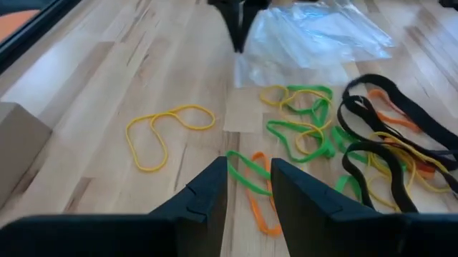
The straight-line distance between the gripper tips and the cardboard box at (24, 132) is 9.3 in.
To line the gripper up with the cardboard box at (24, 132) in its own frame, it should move 8.2 in left and 0.8 in down.
